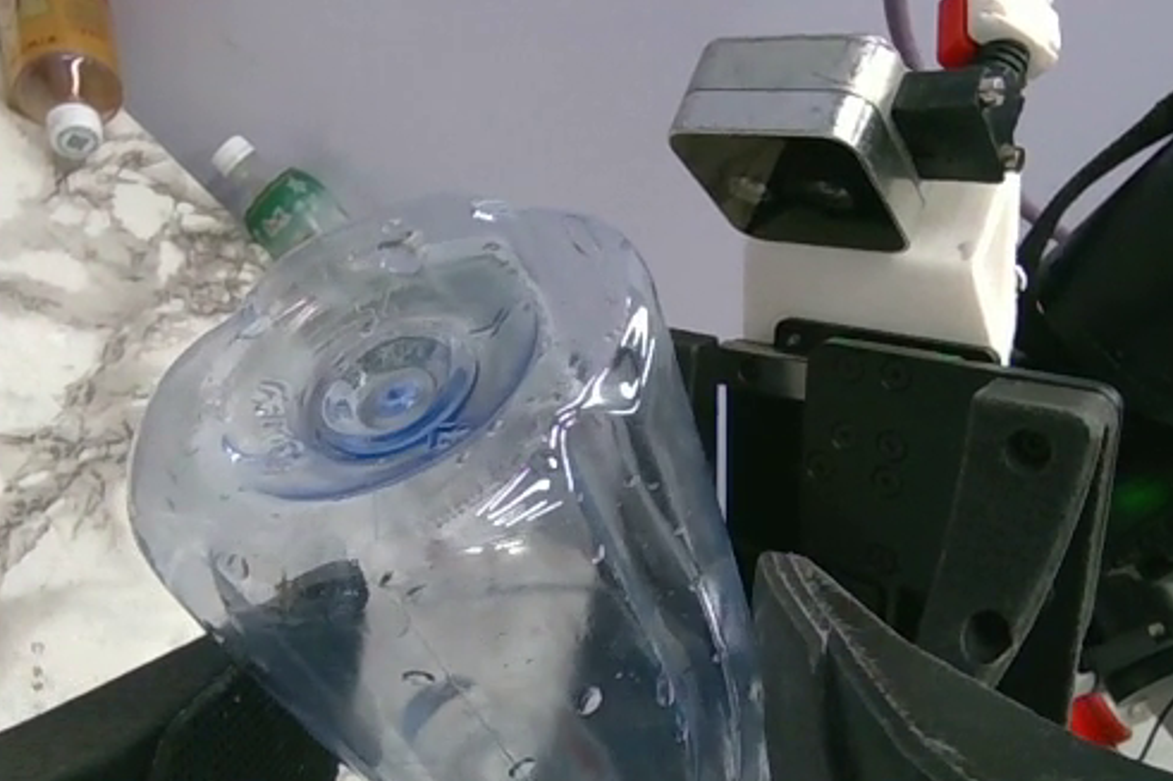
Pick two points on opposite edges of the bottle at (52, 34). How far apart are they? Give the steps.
Physical size ≈ 6.7 cm
Edges: (0, 44), (110, 24)
Size in the image = √((110 − 0)² + (44 − 24)²) = 112 px
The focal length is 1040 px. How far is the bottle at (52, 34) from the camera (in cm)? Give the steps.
Distance from the camera = focal length × physical size ÷ size in the image = 1040 × 6.7 ÷ 112 = 62.2 cm
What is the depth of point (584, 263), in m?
0.103
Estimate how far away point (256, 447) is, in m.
0.095
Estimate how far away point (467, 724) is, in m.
0.105
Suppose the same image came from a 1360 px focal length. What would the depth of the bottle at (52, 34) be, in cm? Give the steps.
Distance from the camera = focal length × physical size ÷ size in the image = 1360 × 6.7 ÷ 112 = 81.4 cm
